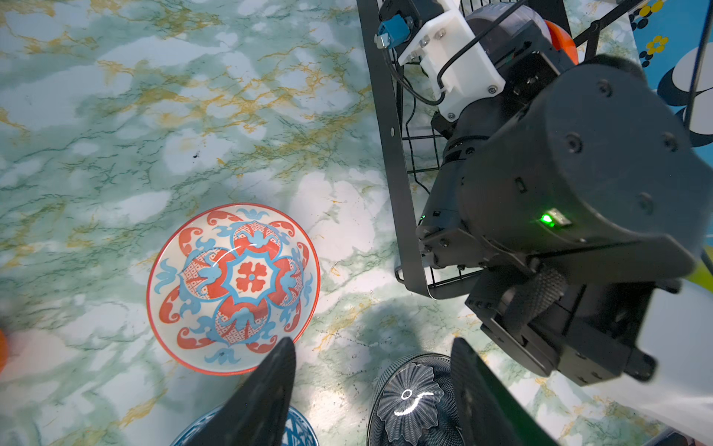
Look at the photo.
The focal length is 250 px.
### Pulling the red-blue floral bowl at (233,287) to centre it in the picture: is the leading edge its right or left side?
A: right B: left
A

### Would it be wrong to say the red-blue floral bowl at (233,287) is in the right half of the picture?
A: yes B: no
A

